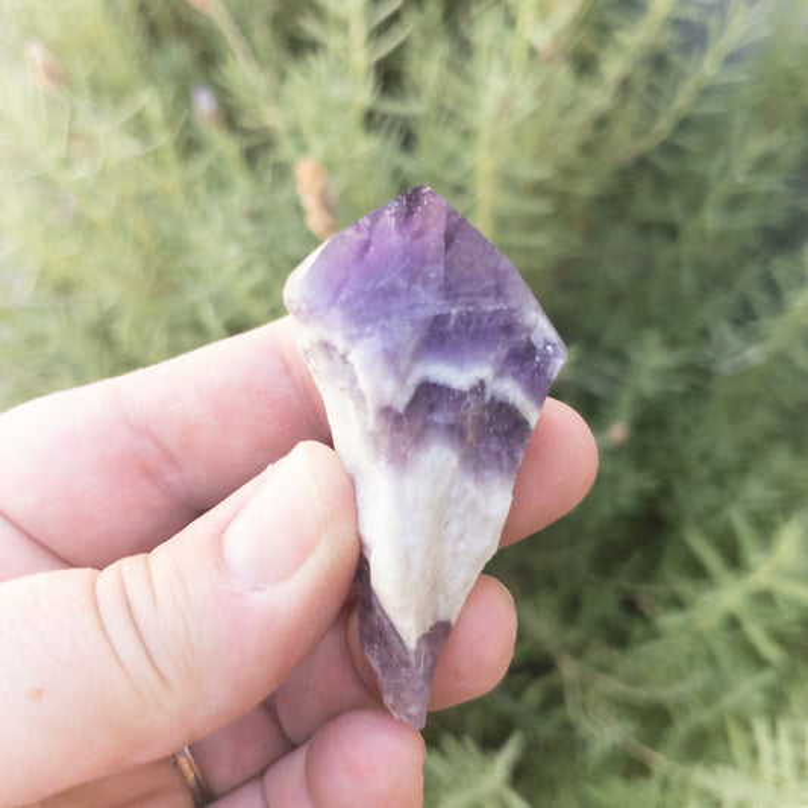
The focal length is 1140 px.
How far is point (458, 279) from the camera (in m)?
0.113
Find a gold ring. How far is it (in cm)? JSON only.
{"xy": [191, 776], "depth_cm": 13.9}
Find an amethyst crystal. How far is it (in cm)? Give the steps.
Position in the image: (422, 413)
Edge pixels: (422, 185), (422, 722)
Span in pixels = 722 - 185 = 537 px
True span ~ 5.4 cm
Depth = focal length * true span / span in pixels = 1140 * 5.4 / 537 = 11.5 cm
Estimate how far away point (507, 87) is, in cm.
13.5
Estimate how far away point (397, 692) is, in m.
0.121
